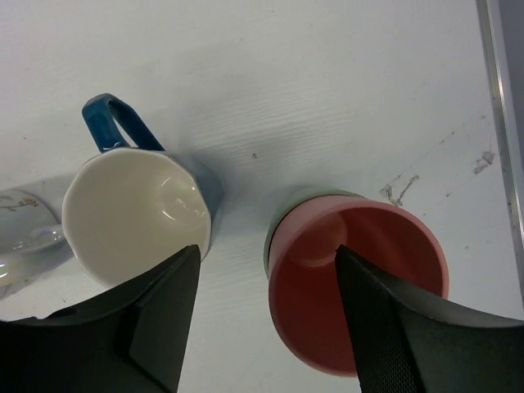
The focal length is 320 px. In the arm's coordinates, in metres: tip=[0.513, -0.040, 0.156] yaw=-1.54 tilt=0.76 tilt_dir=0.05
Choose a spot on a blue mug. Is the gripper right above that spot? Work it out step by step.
Blue mug: pixel (151, 213)
Where the gripper would land: (270, 203)
Error right in the picture ≈ -0.094 m
Error up in the picture ≈ -0.004 m
Picture right, in the arm's axes = (cos(yaw), sin(yaw)) = (cos(-1.54), sin(-1.54)) = (0.031, -1.000)
Picture up, in the arm's axes = (-sin(yaw), cos(yaw)) = (1.000, 0.031)
Move = error right × picture right + error up × picture up = -0.094 × (0.031, -1.000) + (-0.004) × (1.000, 0.031) = (-0.007, 0.094) m
Goal = tip + move = (0.513, -0.040) + (-0.007, 0.094) = (0.506, 0.054) m
Length of the move = √((-0.007)² + 0.094²) = 0.094 m
Lined up (within 0.02 m)? 0.094 ≥ 0.02, so no
